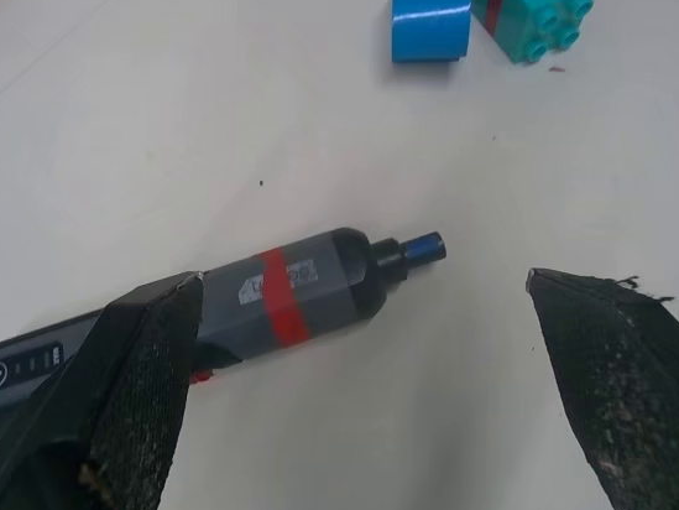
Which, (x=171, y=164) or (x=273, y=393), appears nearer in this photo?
(x=273, y=393)

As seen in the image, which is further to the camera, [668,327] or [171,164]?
[171,164]

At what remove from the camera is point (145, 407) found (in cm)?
7.1

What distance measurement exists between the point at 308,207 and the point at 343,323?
58 millimetres

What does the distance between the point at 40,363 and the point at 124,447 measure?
0.108 meters

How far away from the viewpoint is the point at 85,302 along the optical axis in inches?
7.40

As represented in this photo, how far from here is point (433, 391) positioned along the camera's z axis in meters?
0.165

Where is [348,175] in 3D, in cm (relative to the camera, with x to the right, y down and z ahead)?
(0.3, -3.3, 20.0)

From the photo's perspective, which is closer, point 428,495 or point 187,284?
point 187,284

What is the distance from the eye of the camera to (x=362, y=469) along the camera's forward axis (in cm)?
15.8

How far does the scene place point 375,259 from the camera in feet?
0.522

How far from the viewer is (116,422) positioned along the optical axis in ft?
0.203

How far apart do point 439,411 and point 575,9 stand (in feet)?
0.532

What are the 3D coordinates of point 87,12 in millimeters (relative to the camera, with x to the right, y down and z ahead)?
(-137, -132, 256)

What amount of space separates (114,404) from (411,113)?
178 millimetres

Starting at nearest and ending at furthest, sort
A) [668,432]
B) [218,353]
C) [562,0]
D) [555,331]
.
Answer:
[668,432] → [555,331] → [218,353] → [562,0]

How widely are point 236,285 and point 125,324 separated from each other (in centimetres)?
8.5

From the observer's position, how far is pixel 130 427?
0.215ft

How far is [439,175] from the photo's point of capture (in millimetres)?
197

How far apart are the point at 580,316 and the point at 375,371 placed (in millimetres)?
94

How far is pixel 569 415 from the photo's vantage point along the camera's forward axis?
90 mm

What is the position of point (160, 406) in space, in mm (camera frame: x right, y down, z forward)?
(-28, 24, 77)

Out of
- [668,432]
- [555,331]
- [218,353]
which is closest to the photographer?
[668,432]
